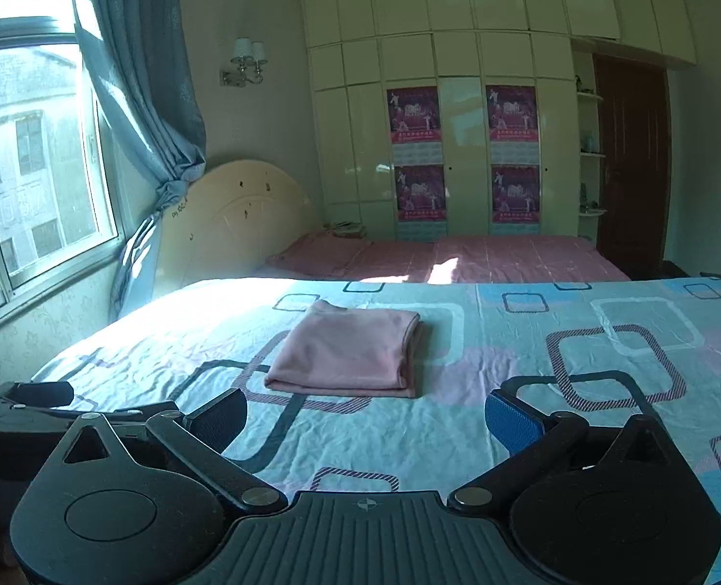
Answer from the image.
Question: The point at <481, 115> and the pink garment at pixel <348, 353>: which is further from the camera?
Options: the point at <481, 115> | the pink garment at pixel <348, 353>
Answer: the point at <481, 115>

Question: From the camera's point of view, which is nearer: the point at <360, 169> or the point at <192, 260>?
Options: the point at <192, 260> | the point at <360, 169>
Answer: the point at <192, 260>

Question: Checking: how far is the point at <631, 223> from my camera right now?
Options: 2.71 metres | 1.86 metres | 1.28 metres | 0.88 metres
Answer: 2.71 metres

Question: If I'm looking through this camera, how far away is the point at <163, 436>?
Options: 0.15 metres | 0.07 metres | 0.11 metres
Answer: 0.07 metres

